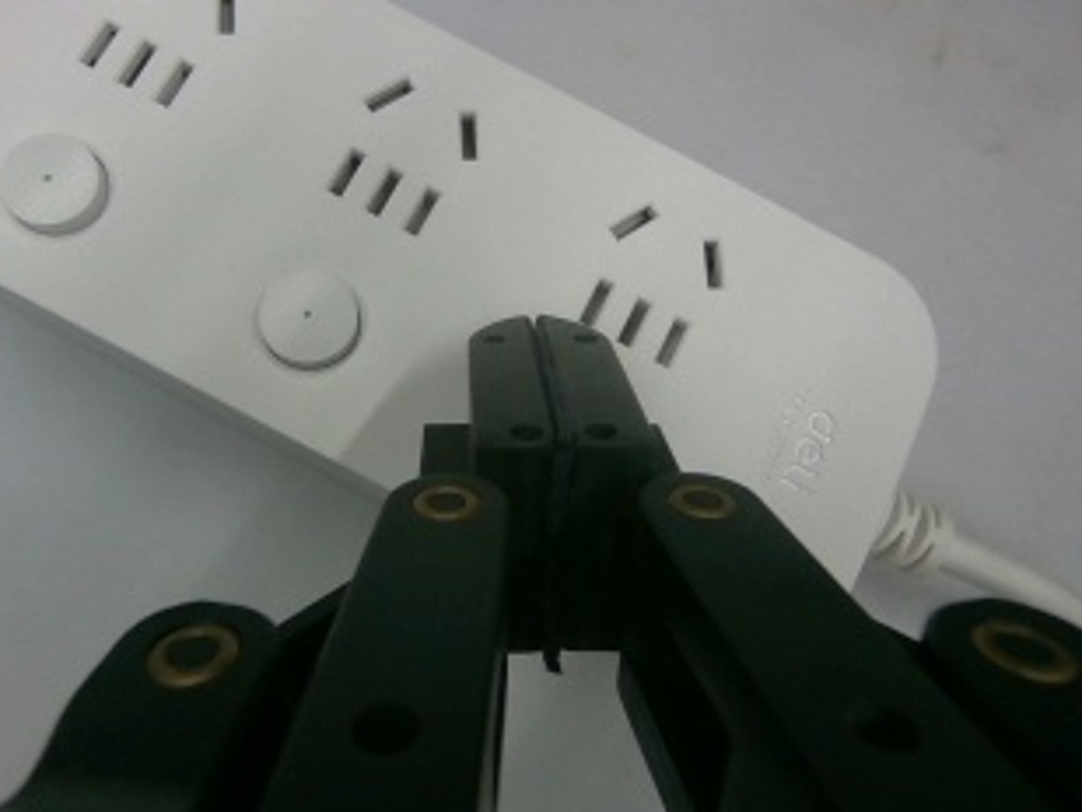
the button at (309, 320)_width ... 0.014 m
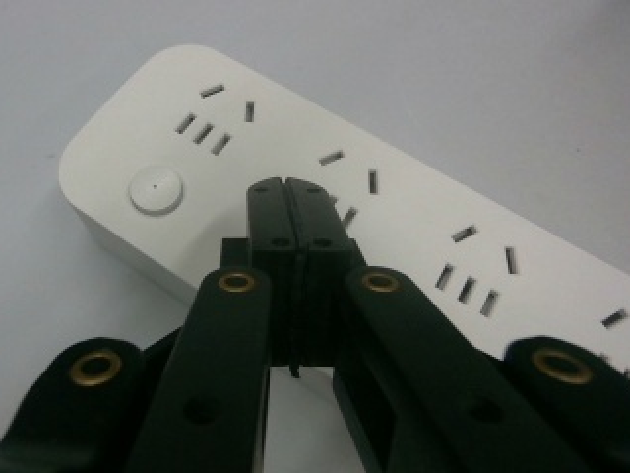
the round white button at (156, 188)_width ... 0.014 m
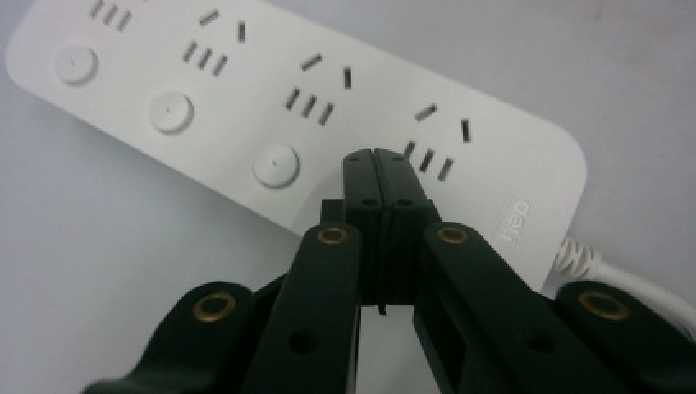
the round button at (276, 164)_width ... 0.014 m
